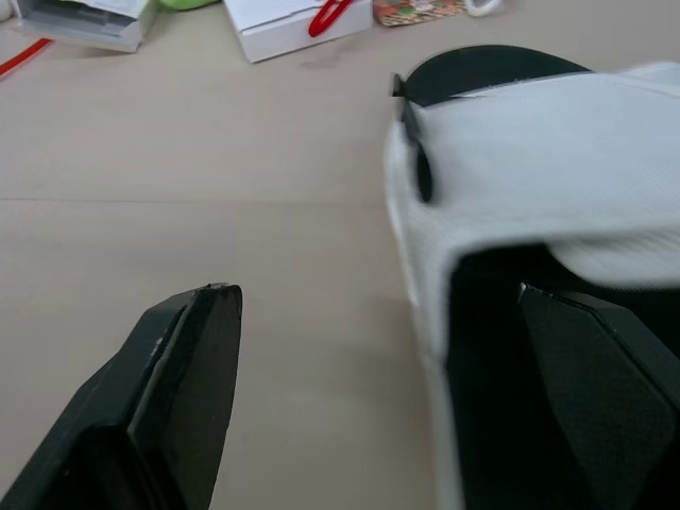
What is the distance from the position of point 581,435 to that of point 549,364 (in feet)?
0.05

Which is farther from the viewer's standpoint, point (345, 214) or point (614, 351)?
point (345, 214)

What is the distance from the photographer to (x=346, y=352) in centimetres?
13.1

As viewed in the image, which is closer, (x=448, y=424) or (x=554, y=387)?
(x=554, y=387)

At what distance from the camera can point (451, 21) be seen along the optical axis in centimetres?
28.3

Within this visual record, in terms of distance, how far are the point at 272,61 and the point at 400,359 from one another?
0.25 m

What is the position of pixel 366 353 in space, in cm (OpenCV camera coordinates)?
(0.7, 3.0, 13.0)

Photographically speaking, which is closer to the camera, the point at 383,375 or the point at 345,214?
the point at 383,375

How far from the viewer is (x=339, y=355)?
0.427ft

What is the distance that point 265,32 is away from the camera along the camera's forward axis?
284 mm

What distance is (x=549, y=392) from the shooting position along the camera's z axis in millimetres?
87

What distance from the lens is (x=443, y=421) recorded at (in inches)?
4.40

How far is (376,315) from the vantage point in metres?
0.14

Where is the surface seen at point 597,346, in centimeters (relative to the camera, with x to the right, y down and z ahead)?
(4.4, 1.6, 7.1)

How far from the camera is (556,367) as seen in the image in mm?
83

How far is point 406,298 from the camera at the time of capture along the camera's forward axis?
140 mm

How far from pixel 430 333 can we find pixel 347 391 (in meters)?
0.03

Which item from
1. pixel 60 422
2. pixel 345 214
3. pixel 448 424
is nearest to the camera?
pixel 60 422

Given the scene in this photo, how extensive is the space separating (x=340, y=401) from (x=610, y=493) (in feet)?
0.22

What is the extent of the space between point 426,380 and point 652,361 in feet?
0.21

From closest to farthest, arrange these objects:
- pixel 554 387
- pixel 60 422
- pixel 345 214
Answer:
pixel 60 422, pixel 554 387, pixel 345 214

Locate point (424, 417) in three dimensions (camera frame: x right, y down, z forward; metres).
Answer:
(0.022, 0.044, 0.113)

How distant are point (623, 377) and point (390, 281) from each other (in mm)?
86
